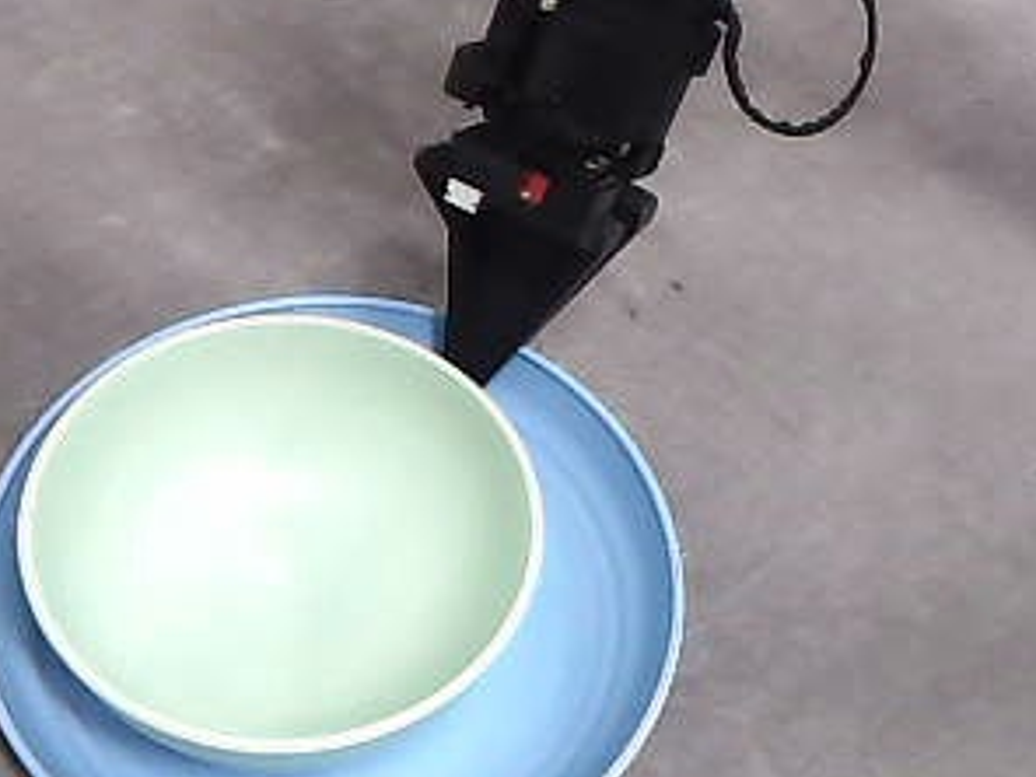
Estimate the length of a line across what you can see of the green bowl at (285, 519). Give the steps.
True size: about 14.2 cm
Edges: (19, 539), (540, 539)
Size in pixels = 540 - 19 = 521 px
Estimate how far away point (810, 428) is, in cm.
55.1
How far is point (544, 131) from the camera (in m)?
0.462
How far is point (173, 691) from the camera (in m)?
0.441
